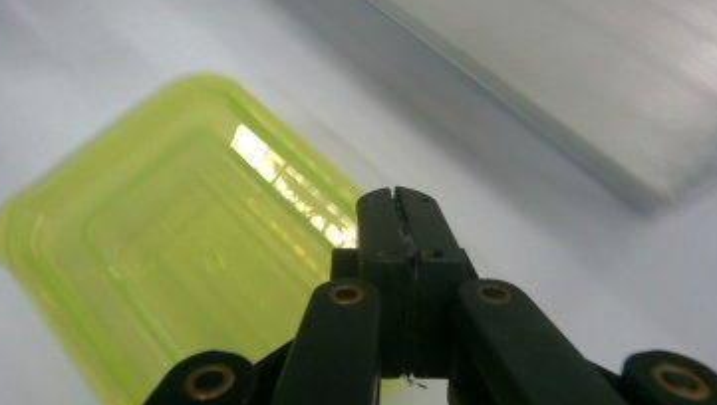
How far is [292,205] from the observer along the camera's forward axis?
21.7cm

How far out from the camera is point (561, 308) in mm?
193

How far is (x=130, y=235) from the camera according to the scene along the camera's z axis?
8.38 inches

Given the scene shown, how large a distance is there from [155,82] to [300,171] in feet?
0.350

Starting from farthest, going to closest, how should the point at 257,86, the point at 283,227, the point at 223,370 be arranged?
1. the point at 257,86
2. the point at 283,227
3. the point at 223,370

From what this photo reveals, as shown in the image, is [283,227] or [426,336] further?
[283,227]

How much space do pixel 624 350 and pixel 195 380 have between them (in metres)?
0.192

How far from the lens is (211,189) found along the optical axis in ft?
0.726

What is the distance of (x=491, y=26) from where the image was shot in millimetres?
239

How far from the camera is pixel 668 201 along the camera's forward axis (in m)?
0.198

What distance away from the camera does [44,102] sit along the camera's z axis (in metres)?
0.246

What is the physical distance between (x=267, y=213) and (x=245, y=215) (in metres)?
0.011

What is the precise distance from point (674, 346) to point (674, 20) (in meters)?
0.174

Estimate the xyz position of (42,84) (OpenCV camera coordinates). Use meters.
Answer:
(-0.186, -0.069, 0.251)

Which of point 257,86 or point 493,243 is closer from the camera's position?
point 493,243

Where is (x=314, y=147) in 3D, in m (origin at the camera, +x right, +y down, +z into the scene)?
(-0.023, -0.029, 0.230)

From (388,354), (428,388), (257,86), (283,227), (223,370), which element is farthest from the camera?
(257,86)

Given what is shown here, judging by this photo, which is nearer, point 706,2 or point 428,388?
point 428,388

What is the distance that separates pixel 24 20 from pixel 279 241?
0.744ft

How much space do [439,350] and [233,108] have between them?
0.655 feet

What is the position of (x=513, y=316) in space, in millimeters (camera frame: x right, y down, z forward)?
(24, 18, 67)

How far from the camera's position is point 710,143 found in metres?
0.207

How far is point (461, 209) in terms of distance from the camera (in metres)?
0.213
